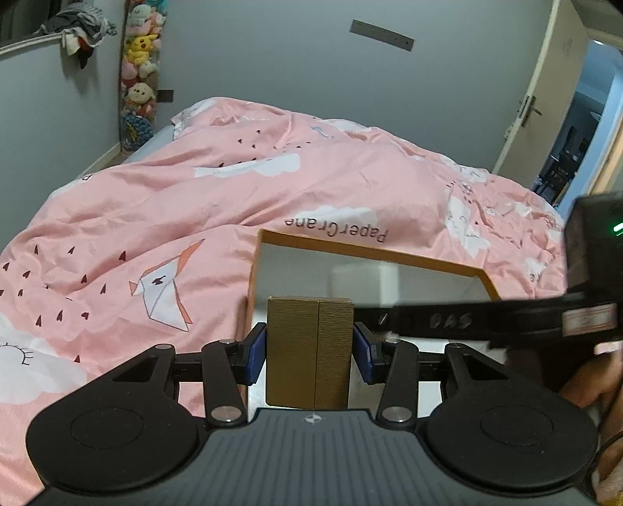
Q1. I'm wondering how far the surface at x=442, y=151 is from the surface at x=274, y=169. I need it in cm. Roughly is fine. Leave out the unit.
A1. 177

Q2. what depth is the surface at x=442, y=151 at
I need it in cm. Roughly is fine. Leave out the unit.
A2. 184

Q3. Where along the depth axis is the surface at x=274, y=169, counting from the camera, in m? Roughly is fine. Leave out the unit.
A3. 0.51

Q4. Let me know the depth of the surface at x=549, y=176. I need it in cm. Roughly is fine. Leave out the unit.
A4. 313

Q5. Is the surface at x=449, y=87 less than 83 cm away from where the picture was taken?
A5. No.

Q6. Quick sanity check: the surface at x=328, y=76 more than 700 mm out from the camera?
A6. Yes.

